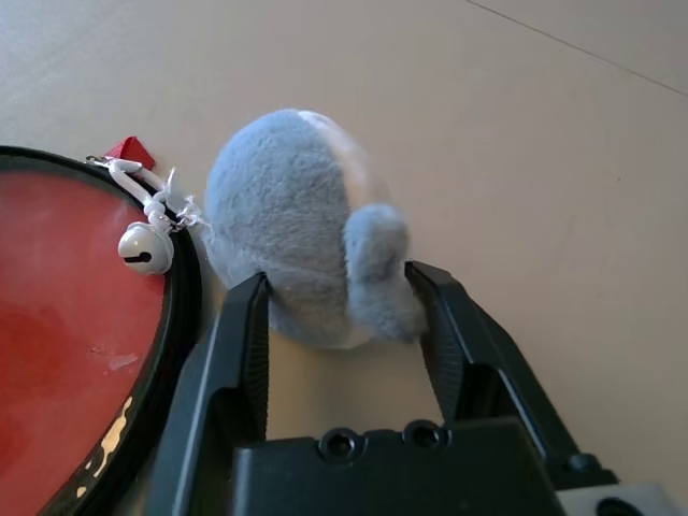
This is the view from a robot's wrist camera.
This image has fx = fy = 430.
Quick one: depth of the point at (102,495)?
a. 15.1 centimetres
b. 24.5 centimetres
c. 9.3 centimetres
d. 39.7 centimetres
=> a
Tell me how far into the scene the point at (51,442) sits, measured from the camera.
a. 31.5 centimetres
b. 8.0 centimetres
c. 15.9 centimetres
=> c
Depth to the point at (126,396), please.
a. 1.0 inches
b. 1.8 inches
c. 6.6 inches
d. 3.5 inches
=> c
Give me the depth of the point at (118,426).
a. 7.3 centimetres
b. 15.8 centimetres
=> b
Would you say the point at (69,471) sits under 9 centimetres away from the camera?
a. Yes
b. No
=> b
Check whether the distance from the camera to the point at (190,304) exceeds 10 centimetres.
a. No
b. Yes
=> b
